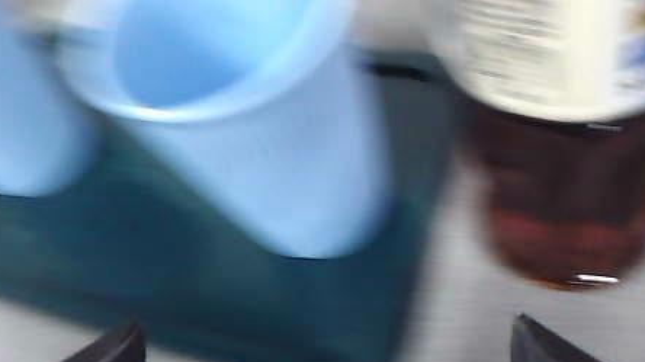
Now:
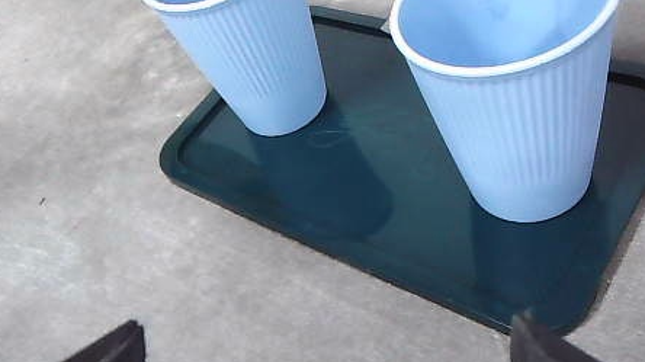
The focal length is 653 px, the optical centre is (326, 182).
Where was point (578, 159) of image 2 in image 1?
[354, 185]
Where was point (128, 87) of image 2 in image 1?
out of view
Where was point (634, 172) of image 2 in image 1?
[424, 181]
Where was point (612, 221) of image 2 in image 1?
[408, 243]
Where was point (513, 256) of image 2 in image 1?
[310, 303]
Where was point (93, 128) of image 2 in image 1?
out of view
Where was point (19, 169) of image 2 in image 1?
out of view
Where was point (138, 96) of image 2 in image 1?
out of view
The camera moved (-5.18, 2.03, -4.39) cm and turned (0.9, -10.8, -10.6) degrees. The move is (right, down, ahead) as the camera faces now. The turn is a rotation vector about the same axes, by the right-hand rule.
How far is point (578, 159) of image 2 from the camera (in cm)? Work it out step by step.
Same point in image 1: (354, 185)
Lens distortion: small
Without the rotation = (354, 185) rotated by (-0.9, 10.8, 10.6) degrees = (477, 212)
Shift in x = 477 - 578 = -101 px
Pixels from centre = 477 - 326 = 151 px
Depth = (focal length * move right - pixels from centre * move ahead) / shift = (653 * (-5.18) - 151 * (-4.39)) / (-101) = (-3382.54 - (-662.89)) / (-101) = -2719.65 / (-101) = 26.9 cm
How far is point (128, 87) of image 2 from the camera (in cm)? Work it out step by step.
Same point in image 1: out of view, so can't triangulate
Estimated depth ≈ 47.7 cm
